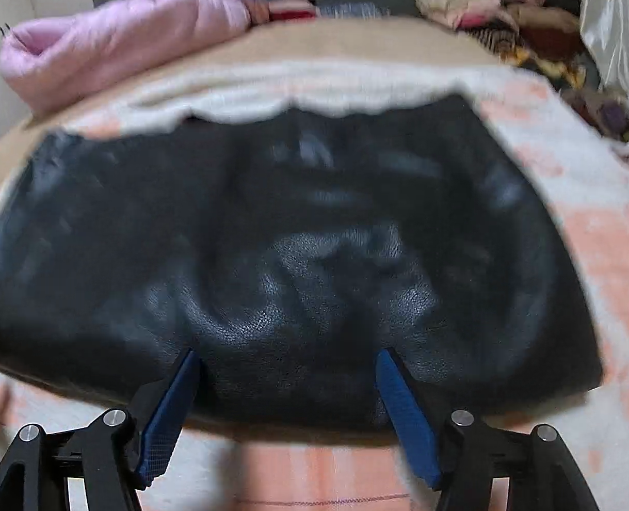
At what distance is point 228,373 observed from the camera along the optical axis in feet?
0.379

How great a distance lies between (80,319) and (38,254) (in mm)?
88

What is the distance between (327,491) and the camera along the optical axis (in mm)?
105

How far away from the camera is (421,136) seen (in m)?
0.210

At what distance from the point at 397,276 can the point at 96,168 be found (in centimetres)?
25.6

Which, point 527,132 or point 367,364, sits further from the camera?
point 527,132

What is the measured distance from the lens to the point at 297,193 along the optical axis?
17.9cm

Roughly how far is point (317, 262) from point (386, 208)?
50mm

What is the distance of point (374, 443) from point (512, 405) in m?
0.066

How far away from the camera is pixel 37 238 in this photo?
6.74 inches

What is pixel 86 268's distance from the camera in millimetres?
150

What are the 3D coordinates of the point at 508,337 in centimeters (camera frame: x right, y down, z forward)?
(8.7, 3.5, 11.8)

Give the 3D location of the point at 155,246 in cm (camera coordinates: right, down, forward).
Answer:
(-8.6, -0.6, 15.7)

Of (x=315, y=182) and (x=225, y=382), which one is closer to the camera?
(x=225, y=382)

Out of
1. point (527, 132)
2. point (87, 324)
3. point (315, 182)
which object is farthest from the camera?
point (527, 132)

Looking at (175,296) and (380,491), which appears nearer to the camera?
(380,491)

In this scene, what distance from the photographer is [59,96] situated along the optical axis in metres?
0.691

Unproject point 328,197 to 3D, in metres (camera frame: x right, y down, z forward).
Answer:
(0.008, -0.032, 0.173)

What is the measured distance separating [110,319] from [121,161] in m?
0.160

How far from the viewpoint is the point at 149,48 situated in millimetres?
712

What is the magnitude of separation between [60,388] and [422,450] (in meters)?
0.202

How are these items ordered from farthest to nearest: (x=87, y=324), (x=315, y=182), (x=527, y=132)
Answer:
(x=527, y=132) > (x=315, y=182) > (x=87, y=324)

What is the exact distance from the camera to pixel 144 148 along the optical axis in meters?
0.230
